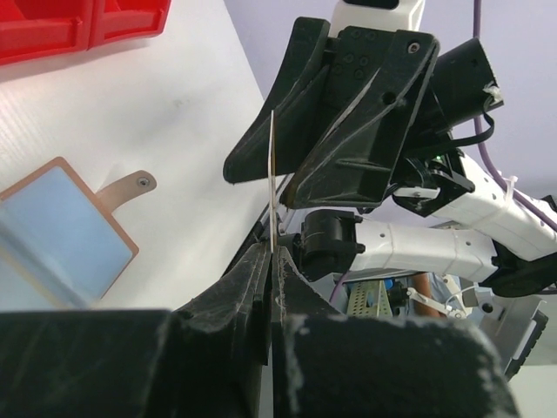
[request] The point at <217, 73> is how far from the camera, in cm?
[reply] 52.7 cm.
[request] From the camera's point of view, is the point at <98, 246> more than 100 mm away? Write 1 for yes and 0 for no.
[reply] 1
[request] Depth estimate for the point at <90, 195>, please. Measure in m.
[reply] 0.280 m.
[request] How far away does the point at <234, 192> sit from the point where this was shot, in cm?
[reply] 50.0 cm.
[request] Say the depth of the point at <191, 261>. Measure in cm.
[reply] 38.2 cm.
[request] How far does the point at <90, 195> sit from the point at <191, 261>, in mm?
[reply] 136 mm.
